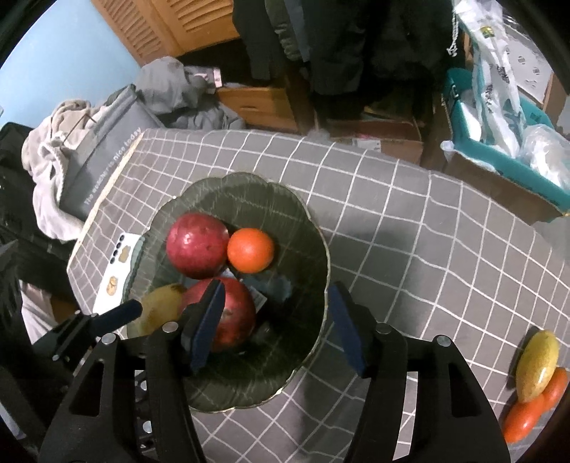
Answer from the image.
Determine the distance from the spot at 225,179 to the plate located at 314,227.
5.9in

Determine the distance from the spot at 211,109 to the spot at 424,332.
34.9in

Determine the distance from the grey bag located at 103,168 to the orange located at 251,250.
18.3in

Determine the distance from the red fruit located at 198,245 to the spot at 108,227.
11.7in

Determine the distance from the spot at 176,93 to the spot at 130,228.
19.7in

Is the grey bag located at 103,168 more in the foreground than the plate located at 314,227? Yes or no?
no

